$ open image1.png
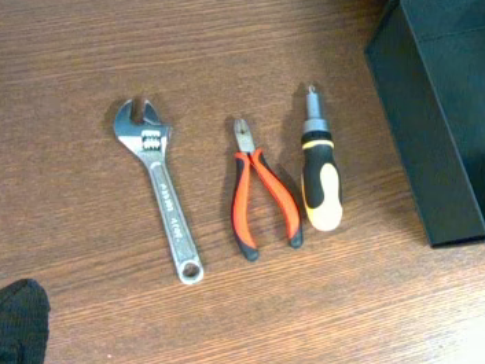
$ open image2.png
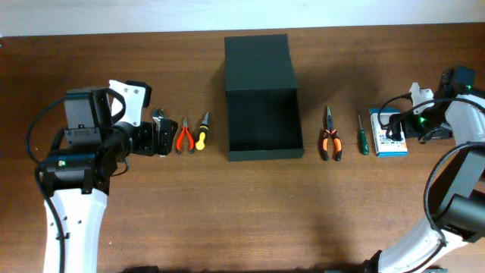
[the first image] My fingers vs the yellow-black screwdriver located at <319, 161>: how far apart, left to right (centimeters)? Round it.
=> right by 2
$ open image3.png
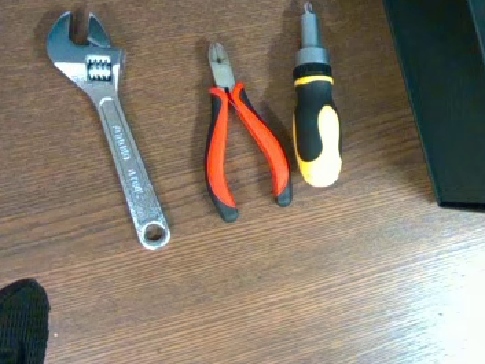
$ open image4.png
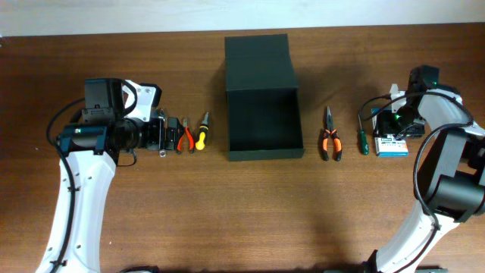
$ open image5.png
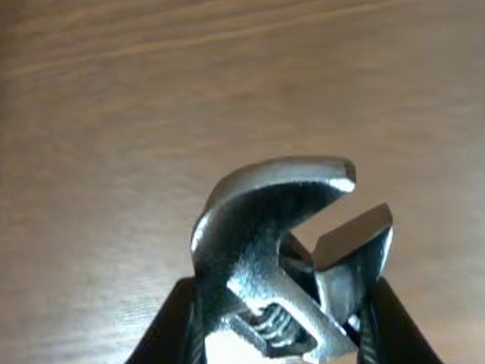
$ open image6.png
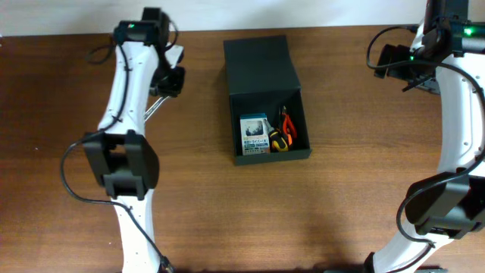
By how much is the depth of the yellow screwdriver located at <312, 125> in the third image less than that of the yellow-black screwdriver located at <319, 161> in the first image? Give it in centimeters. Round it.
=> 7
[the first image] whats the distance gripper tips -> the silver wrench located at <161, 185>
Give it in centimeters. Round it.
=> 26
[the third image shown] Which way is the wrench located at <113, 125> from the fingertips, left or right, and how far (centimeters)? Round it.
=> left by 11
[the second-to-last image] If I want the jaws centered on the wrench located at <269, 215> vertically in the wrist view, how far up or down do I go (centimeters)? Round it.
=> up by 2
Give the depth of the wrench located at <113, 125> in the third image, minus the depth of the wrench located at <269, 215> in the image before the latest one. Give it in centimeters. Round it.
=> 18
